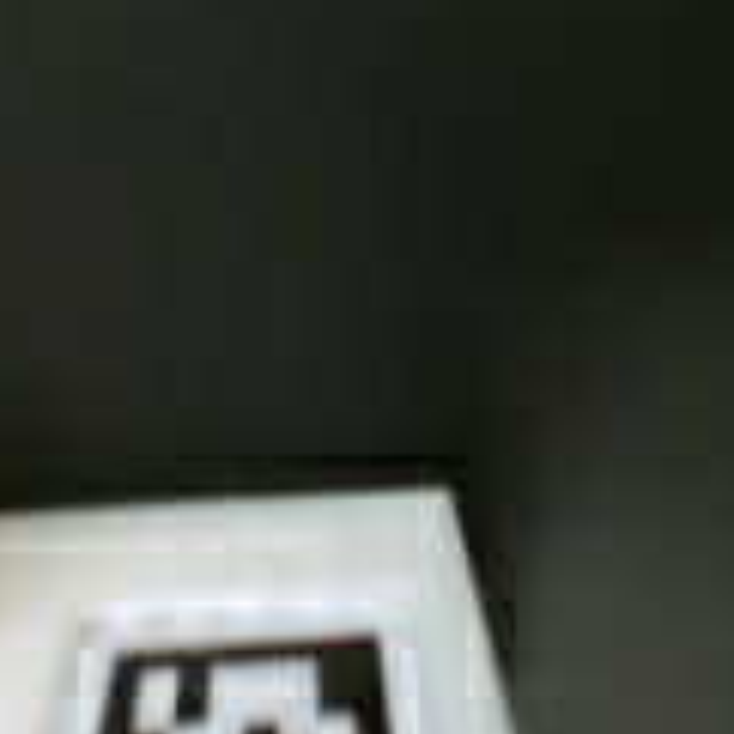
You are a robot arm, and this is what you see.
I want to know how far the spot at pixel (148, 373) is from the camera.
The spot at pixel (148, 373) sits about 9 centimeters away.
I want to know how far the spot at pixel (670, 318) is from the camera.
The spot at pixel (670, 318) sits about 9 centimeters away.
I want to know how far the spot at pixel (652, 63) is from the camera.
The spot at pixel (652, 63) sits about 9 centimeters away.
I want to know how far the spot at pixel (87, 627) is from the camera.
The spot at pixel (87, 627) sits about 8 centimeters away.
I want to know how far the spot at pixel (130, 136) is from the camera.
The spot at pixel (130, 136) sits about 8 centimeters away.
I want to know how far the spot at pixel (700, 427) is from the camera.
The spot at pixel (700, 427) sits about 9 centimeters away.
